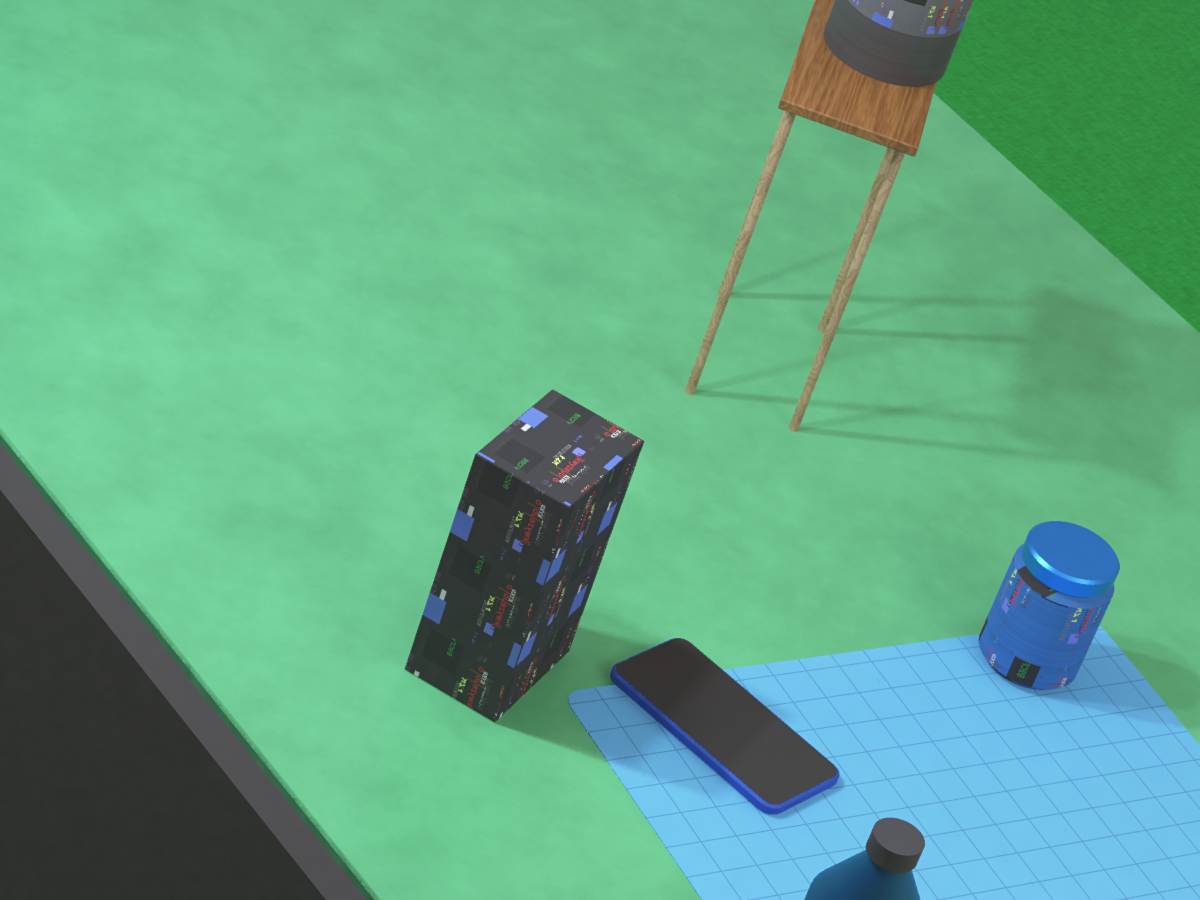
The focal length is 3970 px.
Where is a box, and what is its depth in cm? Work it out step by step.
Location: (523, 554)
Endpoints: (467, 705), (575, 403)
Size in pixels = √((575 - 467)² + (705 - 403)²) = 321 px
Physical size ≈ 19.8 cm
Depth = focal length · physical size / size in pixels = 3970 · 19.8 / 321 = 244.9 cm
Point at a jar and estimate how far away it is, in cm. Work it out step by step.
Location: (1049, 605)
Endpoints: (1015, 683), (1084, 527)
Size in pixels = √((1084 - 1015)² + (683 - 527)²) = 171 px
Physical size ≈ 11.2 cm
Depth = focal length · physical size / size in pixels = 3970 · 11.2 / 171 = 260.0 cm
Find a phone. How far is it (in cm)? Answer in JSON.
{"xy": [725, 725], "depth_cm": 248.4}
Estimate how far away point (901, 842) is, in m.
2.164
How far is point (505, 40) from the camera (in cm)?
310.1
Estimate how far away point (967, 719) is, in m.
2.572
